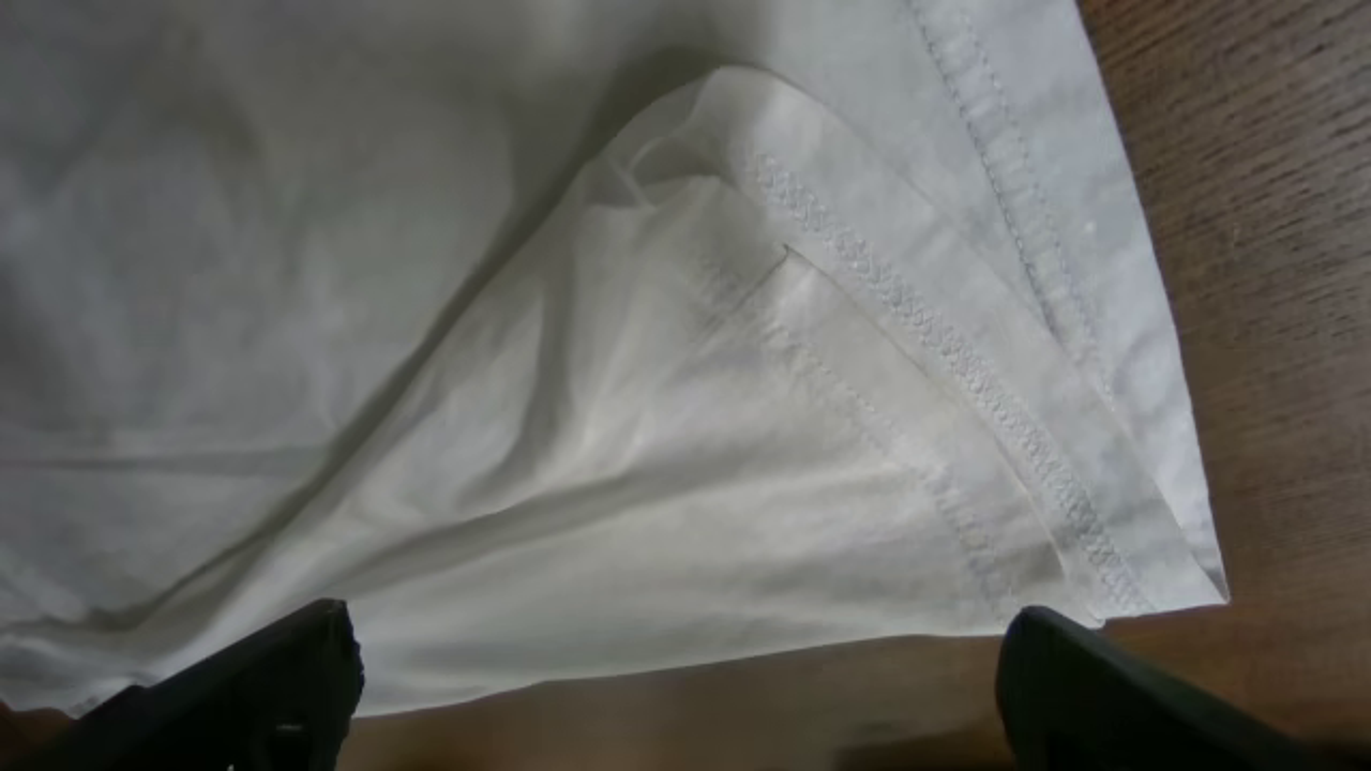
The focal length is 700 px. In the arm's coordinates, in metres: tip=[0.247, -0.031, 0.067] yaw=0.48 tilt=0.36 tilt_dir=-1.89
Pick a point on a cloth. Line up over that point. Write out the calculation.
Cloth: pixel (778, 420)
Spot straight below the gripper: (771, 328)
Gap right in the picture ≈ 0.004 m
Gap up in the picture ≈ -0.026 m
Picture right, in the arm's axes = (cos(yaw), sin(yaw)) = (cos(0.48), sin(0.48)) = (0.887, 0.462)
Picture up, in the arm's axes = (-sin(yaw), cos(yaw)) = (-0.462, 0.887)
Move = gap right × picture right + gap up × picture up = 0.004 × (0.887, 0.462) + (-0.026) × (-0.462, 0.887) = (0.016, -0.021) m
Target = tip + move = (0.247, -0.031) + (0.016, -0.021) = (0.263, -0.052) m
Distance to move = √(0.016² + (-0.021)²) = 0.026 m
Lined up before moving (within 0.02 m)? 0.026 ≥ 0.02, so no
